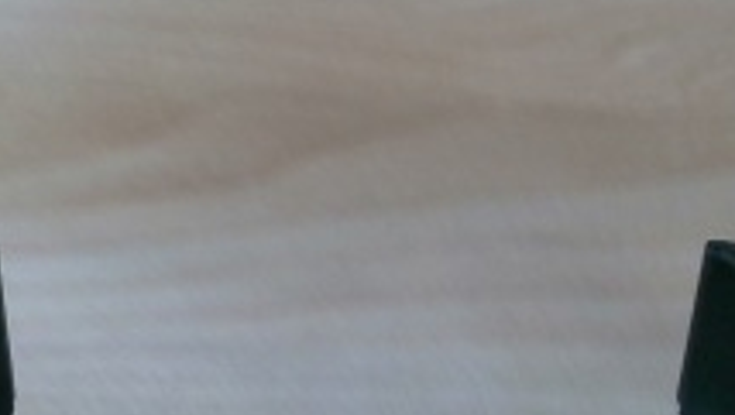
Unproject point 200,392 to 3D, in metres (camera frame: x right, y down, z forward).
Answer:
(-0.031, 0.035, 0.138)

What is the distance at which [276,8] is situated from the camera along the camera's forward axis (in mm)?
188

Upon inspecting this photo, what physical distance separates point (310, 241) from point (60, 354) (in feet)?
0.180

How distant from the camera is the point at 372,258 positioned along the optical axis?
0.501ft

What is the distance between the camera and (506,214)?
15.8 cm

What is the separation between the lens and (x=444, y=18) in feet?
0.611

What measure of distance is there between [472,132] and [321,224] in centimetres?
4.0

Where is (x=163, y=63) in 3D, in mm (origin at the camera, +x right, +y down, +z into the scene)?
(-50, -35, 178)

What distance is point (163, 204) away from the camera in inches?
6.22

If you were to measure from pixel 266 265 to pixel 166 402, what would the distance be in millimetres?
34

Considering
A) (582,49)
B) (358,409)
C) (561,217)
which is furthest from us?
(582,49)

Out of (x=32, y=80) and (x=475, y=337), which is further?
(x=32, y=80)

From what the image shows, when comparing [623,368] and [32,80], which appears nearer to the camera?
[623,368]

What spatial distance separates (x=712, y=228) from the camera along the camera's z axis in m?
0.158

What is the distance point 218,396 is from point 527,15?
11.7 centimetres

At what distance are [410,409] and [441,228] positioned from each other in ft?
0.127

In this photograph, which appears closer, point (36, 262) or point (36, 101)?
point (36, 262)

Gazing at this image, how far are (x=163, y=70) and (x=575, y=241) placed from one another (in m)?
0.102

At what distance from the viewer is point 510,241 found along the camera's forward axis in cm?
15.5

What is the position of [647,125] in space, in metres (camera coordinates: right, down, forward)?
(0.060, -0.018, 0.171)

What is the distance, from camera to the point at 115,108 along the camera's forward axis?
0.562 ft

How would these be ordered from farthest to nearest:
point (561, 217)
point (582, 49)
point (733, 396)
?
point (582, 49)
point (561, 217)
point (733, 396)

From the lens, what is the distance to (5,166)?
0.533 ft
